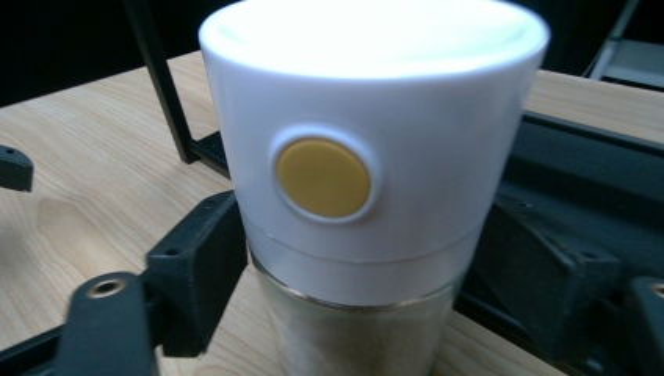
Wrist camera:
Query: the depth at pixel 102,220?
Result: roughly 0.21 meters
Query: Looking at this photo, what's the depth of pixel 99,215?
Result: roughly 0.21 meters
Query: Looking at this photo, what's the depth of pixel 575,353?
Result: roughly 0.07 meters
Query: How far back is pixel 555,182 relative to pixel 461,331, as seen by the camera?
Result: roughly 0.06 meters
Query: What's the length of the vector from pixel 586,97 to pixel 168,213?
Result: roughly 0.40 meters
Query: I want to know how far pixel 168,213 is from the camera.
Result: roughly 0.21 meters
